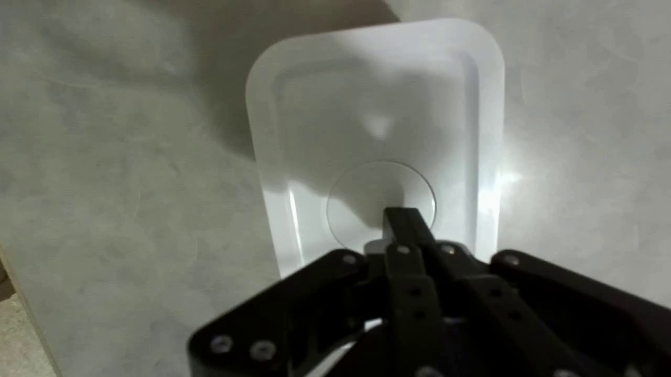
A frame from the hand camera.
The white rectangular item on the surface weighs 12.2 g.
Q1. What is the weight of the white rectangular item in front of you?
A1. It weighs 12.2 g.

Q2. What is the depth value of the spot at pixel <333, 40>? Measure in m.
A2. ~0.155 metres.

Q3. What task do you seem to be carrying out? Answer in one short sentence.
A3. I seem to be reaching for or handling a white rectangular lid or tray on a grey surface.

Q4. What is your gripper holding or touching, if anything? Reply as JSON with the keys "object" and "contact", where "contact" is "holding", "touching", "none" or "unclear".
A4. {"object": "white rectangular lid or tray", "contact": "unclear"}

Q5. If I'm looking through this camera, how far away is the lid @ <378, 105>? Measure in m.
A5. ~0.165 metres.

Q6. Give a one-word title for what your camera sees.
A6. Gripper

